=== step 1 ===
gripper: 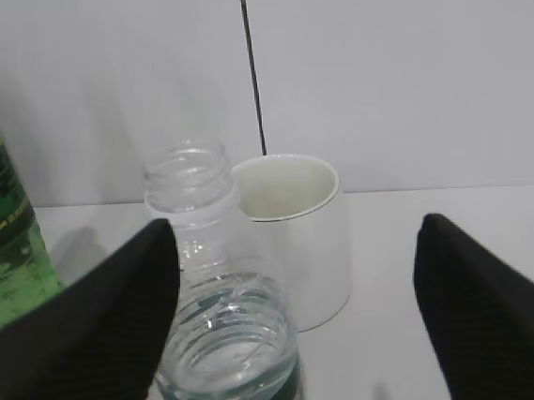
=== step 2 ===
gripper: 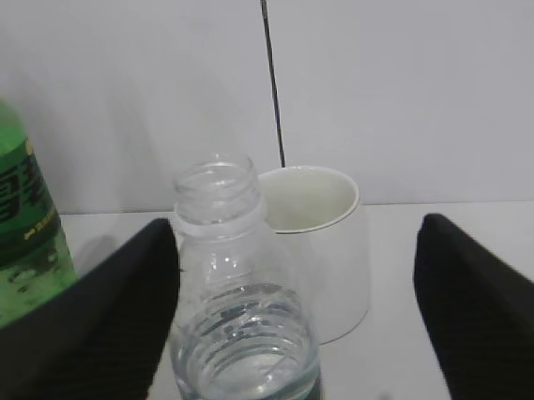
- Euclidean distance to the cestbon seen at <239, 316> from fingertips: 5.9 centimeters.
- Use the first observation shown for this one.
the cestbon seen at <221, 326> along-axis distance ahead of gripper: 2.6 centimeters.
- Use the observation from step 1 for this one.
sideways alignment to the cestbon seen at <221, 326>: 2.7 centimeters to the left.
